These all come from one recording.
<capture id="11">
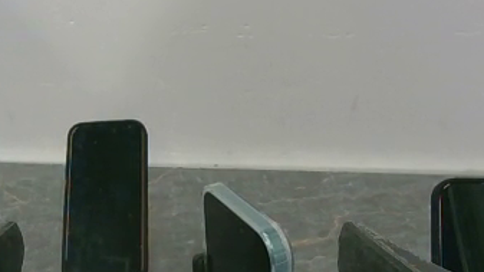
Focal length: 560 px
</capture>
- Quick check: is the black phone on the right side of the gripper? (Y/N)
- N.
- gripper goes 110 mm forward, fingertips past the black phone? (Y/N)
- N.
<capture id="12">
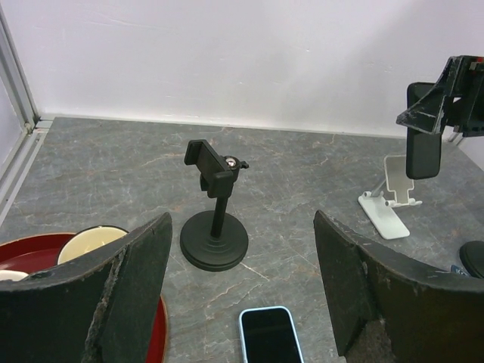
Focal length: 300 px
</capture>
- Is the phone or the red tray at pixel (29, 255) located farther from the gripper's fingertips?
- The red tray.
